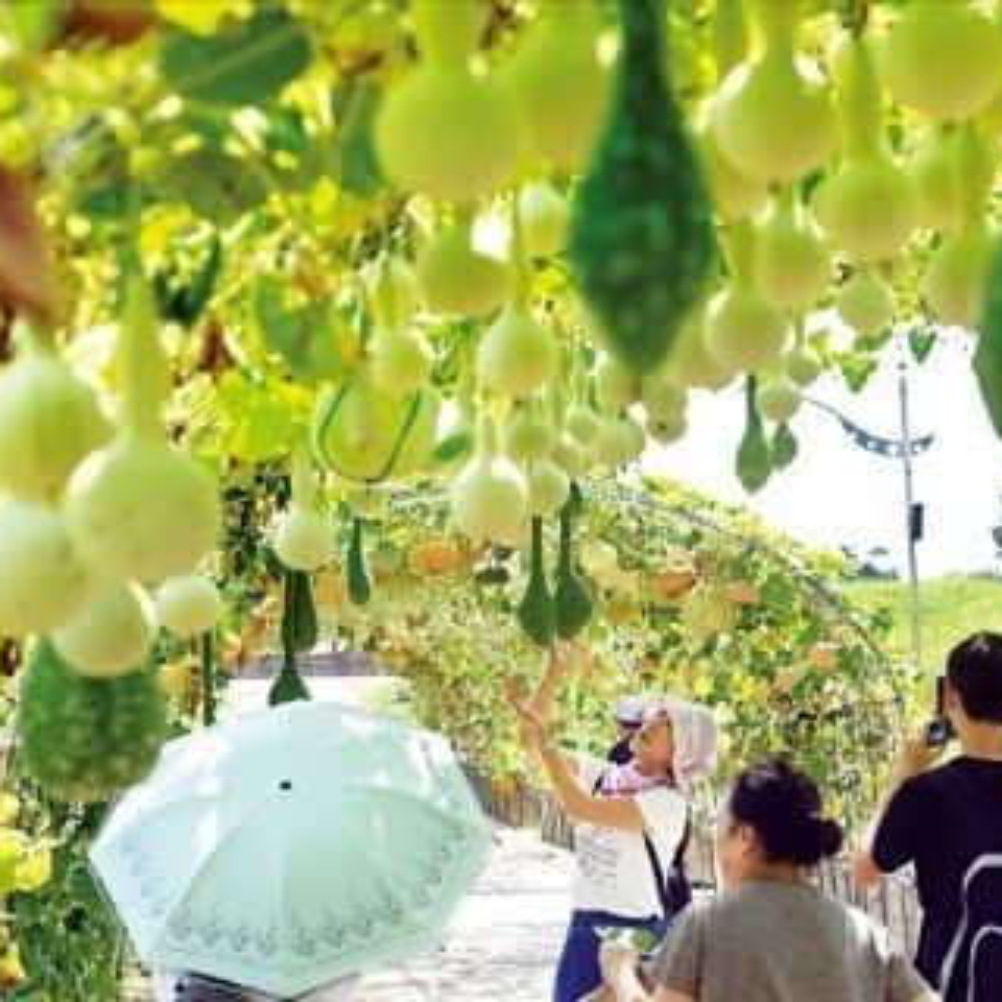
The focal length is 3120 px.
gripper opening for the hanging gourd near column 142, row 468 = 0.1 m.
the hanging gourd near column 142, row 468 camera distance = 2.3 m.
